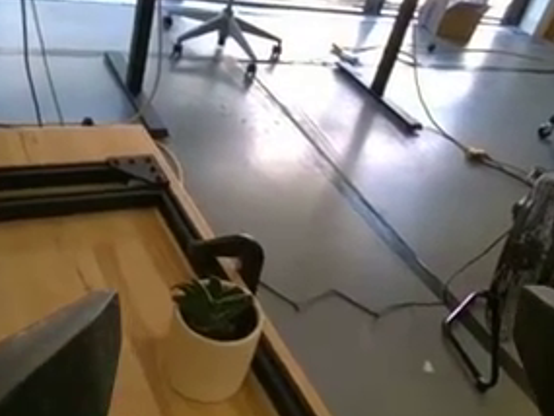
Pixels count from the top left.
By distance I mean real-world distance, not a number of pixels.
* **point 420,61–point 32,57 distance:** 251.8 cm.
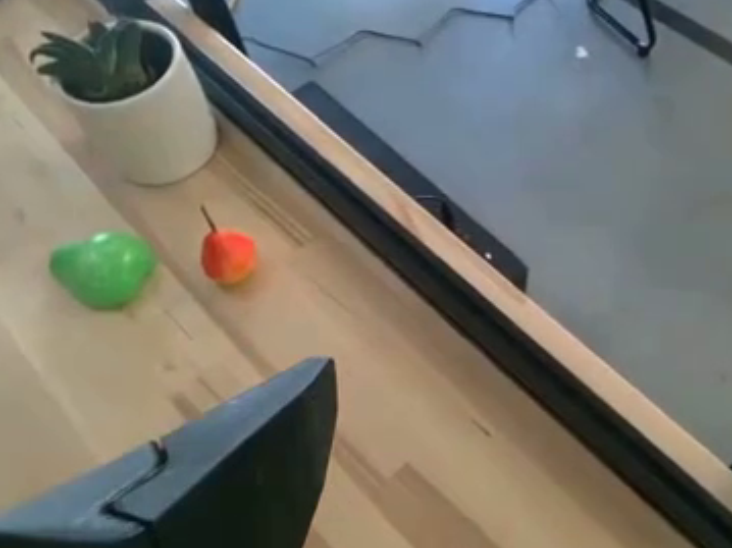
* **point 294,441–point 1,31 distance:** 59.2 cm.
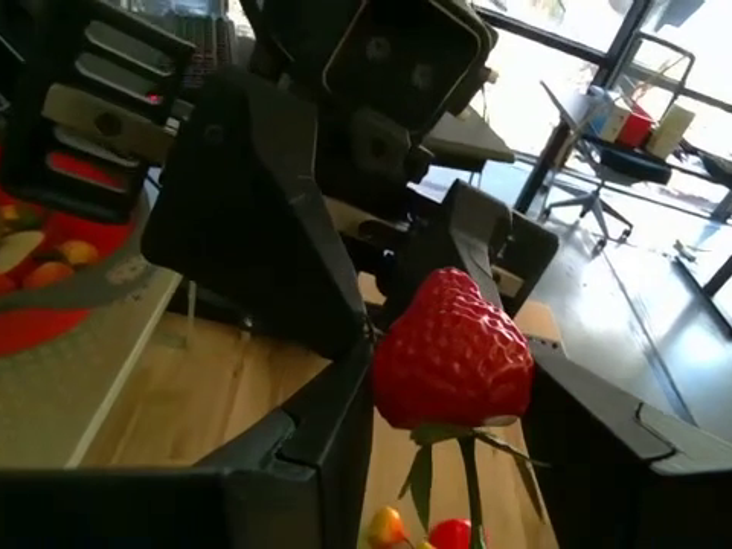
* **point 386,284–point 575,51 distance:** 373.3 cm.
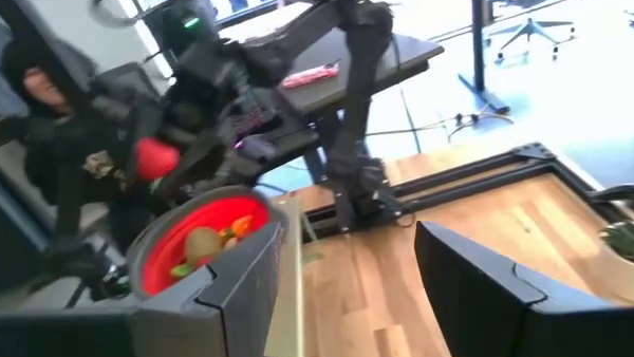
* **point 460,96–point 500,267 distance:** 284.7 cm.
